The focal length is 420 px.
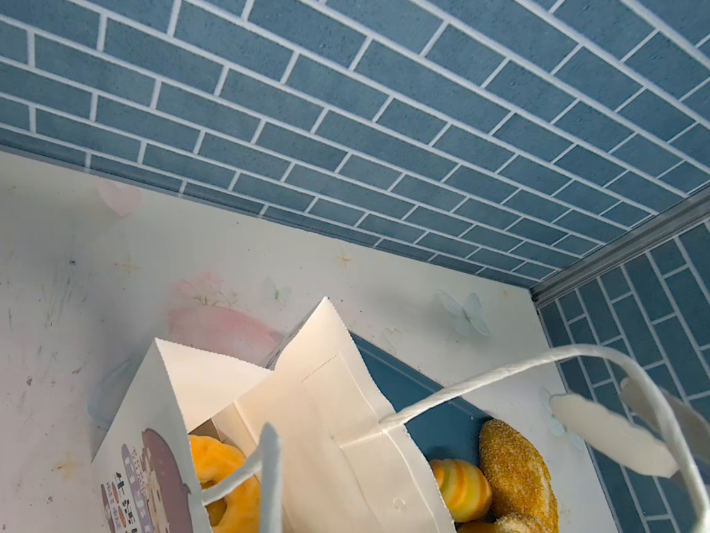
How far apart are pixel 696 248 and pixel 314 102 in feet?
2.304

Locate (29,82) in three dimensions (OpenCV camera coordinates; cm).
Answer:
(-33.7, -18.0, 40.6)

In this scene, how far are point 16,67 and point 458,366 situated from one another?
0.685 metres

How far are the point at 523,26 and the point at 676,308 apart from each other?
575 mm

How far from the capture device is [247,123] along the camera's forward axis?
515 mm

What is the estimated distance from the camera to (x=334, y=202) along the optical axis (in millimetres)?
659

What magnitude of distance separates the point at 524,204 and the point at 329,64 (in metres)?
0.420

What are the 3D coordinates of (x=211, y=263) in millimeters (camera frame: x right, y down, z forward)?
(-185, -3, 522)

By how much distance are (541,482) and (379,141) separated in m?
0.454

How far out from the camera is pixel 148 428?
0.601ft

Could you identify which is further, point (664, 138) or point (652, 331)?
point (652, 331)

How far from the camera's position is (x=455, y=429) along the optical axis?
0.643 m

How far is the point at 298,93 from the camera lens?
0.503m

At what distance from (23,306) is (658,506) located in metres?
0.969

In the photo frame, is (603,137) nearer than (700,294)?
Yes

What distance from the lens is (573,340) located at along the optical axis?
3.169 ft

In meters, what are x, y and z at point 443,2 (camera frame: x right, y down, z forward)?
(0.075, -0.230, 0.474)

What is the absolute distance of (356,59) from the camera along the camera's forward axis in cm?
49.4

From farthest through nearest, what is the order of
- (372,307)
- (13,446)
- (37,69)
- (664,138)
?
1. (664,138)
2. (372,307)
3. (37,69)
4. (13,446)

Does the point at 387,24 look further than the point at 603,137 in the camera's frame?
No

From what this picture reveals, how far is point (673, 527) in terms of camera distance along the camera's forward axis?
2.473 ft

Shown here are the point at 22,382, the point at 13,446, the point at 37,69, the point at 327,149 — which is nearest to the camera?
the point at 13,446

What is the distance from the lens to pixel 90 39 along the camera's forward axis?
396 millimetres
